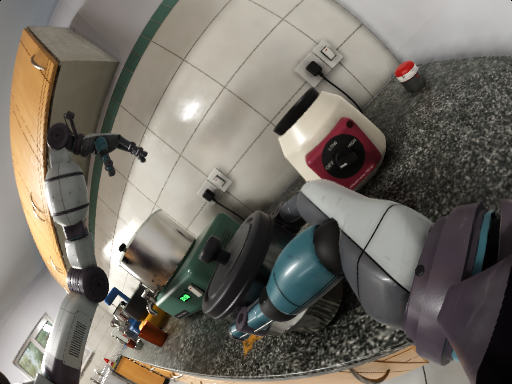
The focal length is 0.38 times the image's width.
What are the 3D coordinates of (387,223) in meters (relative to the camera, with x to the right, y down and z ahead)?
(0.054, 0.013, 0.065)

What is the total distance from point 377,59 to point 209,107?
0.585m

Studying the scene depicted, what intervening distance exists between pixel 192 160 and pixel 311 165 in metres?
0.524

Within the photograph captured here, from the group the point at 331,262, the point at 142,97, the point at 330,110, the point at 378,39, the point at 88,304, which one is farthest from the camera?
the point at 142,97

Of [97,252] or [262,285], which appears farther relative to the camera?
[97,252]

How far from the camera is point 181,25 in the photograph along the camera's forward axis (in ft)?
1.496

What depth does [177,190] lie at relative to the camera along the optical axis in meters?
0.755

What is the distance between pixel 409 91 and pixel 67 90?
103.9cm

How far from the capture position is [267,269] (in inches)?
5.93

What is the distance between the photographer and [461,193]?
12.1cm

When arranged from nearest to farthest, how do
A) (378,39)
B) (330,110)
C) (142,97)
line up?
(330,110)
(378,39)
(142,97)

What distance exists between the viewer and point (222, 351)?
28.7cm

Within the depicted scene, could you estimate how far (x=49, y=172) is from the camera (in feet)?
0.983

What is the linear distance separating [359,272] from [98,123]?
1.070m

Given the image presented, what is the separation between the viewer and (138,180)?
76.8 centimetres

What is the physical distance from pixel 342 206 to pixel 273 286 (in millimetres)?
61

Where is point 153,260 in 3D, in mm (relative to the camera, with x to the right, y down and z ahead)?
(-291, 195, 469)

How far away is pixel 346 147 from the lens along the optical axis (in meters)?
0.253

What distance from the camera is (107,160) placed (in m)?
0.402

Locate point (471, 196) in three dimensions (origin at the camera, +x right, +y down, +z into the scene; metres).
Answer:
(0.220, 0.005, 0.106)

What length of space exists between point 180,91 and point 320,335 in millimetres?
737

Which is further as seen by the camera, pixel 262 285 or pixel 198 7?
pixel 198 7

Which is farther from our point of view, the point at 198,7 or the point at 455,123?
the point at 198,7
